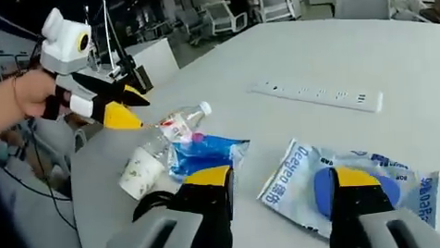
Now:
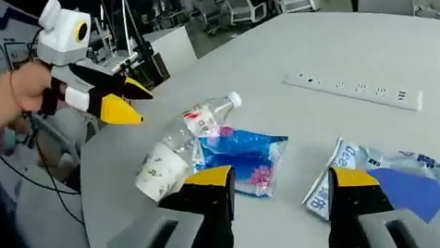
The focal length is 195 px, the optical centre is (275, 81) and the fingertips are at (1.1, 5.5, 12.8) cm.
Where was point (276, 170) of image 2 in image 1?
[238, 169]
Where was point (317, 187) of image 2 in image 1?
[271, 183]
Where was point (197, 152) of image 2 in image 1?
[172, 155]
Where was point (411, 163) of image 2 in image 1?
[365, 162]
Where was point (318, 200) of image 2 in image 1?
[272, 195]
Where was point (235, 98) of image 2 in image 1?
[205, 107]
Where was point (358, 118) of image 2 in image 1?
[315, 122]
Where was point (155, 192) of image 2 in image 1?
[136, 191]
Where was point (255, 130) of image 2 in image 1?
[223, 135]
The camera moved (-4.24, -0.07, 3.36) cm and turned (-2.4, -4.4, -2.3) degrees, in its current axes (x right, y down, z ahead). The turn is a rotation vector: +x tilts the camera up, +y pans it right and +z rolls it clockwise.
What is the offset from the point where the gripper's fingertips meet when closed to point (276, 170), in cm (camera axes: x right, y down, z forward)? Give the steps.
Same point in image 1: (238, 169)
Lens distortion: too large to triangulate
Depth ≈ 25.1 cm
Right of the camera ≈ 0.2 cm
Down from the camera ≈ 12.4 cm
Offset = (right, down, depth) − fingertips = (0.2, 12.4, 25.1) − (1.1, 5.5, 12.8) = (-0.9, 6.9, 12.3) cm
Between the fingers? no
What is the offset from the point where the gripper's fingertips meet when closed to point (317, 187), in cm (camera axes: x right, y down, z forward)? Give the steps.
Same point in image 1: (271, 183)
Lens distortion: too large to triangulate
Depth ≈ 19.8 cm
Right of the camera ≈ 4.8 cm
Down from the camera ≈ 12.3 cm
Offset = (right, down, depth) − fingertips = (4.8, 12.3, 19.8) − (1.1, 5.5, 12.8) = (3.7, 6.8, 7.0) cm
Between the fingers? no
